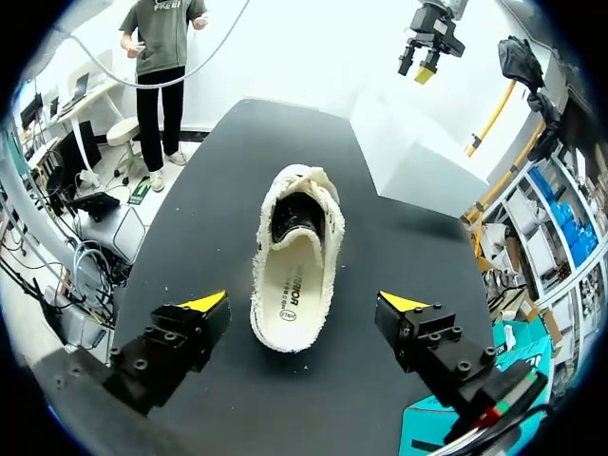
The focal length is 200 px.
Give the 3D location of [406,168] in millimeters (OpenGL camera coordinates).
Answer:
(187, 107, -328)

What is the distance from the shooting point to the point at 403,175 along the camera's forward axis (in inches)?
13.42

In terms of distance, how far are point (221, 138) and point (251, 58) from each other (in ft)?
3.99

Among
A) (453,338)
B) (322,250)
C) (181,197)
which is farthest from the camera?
(181,197)

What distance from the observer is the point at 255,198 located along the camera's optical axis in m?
0.31

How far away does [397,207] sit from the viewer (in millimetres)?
384

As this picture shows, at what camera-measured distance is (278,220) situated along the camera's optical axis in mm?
212

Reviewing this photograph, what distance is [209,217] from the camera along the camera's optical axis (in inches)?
10.44

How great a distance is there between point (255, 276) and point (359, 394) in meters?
0.19

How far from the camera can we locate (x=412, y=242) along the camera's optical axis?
337mm

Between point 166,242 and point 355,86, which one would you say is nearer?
point 166,242

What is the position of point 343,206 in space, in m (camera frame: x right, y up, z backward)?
(0.066, 0.034, -0.344)

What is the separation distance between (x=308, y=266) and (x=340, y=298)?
6.3 cm

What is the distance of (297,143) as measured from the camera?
1.418 feet

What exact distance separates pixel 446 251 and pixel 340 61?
1.40 m

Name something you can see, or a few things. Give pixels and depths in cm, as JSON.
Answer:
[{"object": "insole", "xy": [295, 286], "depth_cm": 21.4}]

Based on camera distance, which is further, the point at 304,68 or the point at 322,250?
the point at 304,68

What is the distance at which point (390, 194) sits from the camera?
0.39m
